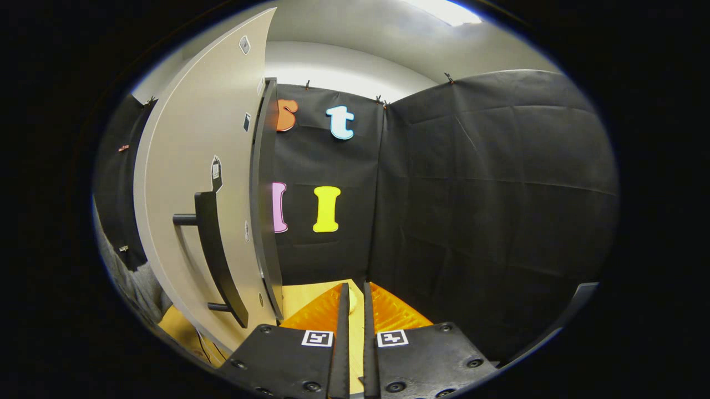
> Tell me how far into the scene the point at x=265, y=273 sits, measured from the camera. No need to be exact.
Roughly 39 centimeters.
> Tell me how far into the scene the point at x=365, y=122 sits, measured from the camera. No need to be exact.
Roughly 106 centimeters.
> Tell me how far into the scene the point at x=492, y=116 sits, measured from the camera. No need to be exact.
Roughly 49 centimeters.
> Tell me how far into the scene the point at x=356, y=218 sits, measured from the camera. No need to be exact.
Roughly 111 centimeters.
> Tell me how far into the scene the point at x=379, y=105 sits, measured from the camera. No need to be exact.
Roughly 110 centimeters.
